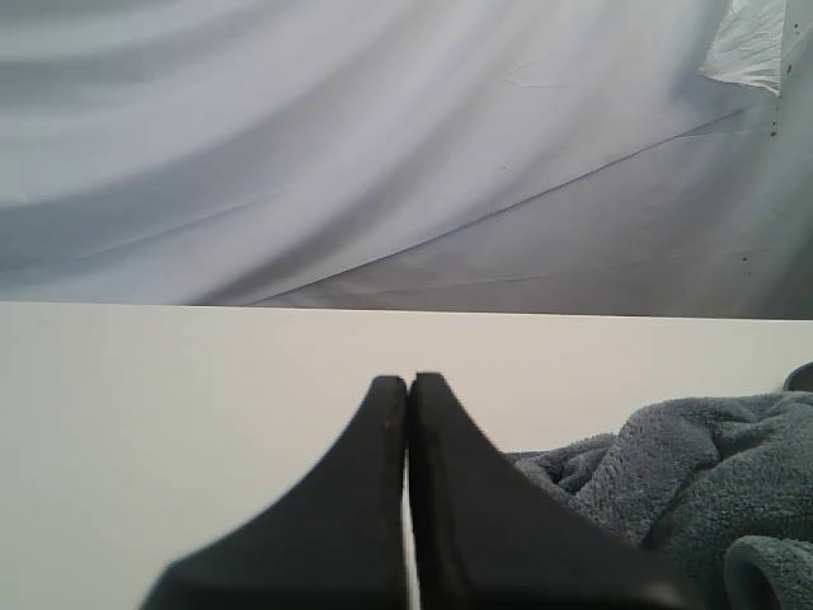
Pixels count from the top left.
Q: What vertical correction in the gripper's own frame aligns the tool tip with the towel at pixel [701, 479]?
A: 2.2 in down.
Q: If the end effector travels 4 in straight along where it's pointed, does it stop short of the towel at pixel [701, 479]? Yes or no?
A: No.
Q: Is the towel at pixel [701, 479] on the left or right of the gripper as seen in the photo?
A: right
